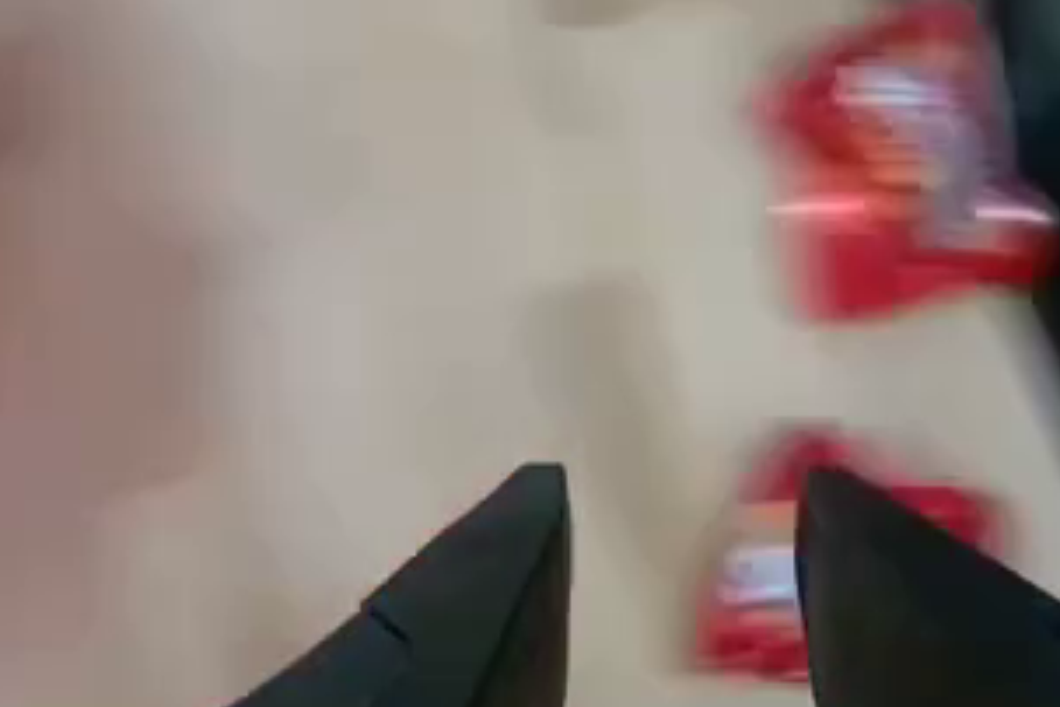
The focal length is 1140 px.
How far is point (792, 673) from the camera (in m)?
0.29
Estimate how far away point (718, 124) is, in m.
0.33
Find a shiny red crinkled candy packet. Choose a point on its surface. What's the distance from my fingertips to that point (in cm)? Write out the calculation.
Where the fingertips would meet: at (696, 526), depth ≈ 11.0 cm
Shiny red crinkled candy packet: at (914, 218), depth ≈ 31.2 cm
Forward = object depth - fingertip depth = 31.2 - 11.0 = 20.2 cm
Right of the fingertips ≈ 7.9 cm
Down from the fingertips ≈ -4.9 cm
Straight-line distance = √(forward² + right² + down²) = √(20.2² + 7.9² + (-4.9)²) = 22.2 cm
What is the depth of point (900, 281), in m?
0.31
